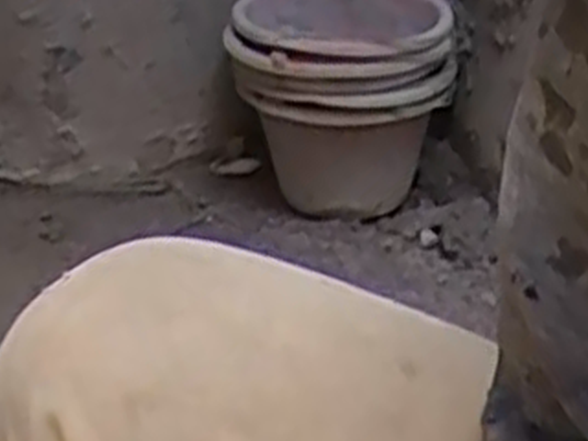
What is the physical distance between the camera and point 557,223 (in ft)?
1.005

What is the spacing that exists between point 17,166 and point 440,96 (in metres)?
0.516

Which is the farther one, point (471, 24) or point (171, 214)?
point (171, 214)

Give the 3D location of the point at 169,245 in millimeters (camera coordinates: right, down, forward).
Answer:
(-47, 9, 409)

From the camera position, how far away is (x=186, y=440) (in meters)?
0.356

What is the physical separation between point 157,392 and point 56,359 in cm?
3.8

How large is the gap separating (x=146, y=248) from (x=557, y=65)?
0.178 m

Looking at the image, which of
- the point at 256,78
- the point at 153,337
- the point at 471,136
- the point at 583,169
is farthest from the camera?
the point at 471,136

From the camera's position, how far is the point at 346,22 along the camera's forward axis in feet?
4.163

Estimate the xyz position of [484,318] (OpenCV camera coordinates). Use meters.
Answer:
(0.195, 0.101, 1.107)

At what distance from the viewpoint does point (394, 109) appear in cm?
113.6

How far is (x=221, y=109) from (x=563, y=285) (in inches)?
40.67

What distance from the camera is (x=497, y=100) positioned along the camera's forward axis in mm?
1225

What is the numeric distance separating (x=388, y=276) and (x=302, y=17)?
1.027 feet

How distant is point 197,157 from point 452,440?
0.990m

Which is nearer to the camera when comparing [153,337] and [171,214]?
[153,337]

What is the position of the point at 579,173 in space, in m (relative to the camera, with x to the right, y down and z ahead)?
(0.079, -0.013, 0.299)

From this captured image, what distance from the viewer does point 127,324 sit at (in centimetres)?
37.2

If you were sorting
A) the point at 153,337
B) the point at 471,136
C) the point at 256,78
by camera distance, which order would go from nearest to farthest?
the point at 153,337
the point at 256,78
the point at 471,136

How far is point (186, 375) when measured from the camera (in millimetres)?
362

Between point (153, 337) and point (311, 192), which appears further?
point (311, 192)

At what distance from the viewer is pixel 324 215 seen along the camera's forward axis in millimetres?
1244

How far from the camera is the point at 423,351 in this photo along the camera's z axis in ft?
1.288
